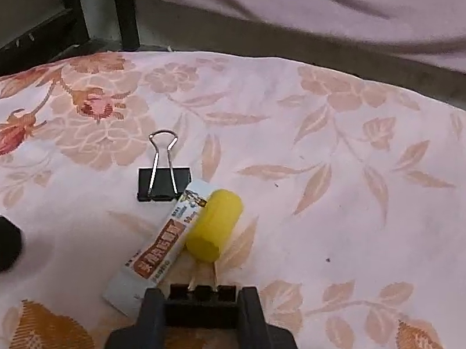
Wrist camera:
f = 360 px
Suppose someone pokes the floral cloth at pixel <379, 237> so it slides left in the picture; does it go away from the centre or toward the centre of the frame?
toward the centre

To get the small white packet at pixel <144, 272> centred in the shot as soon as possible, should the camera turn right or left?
left

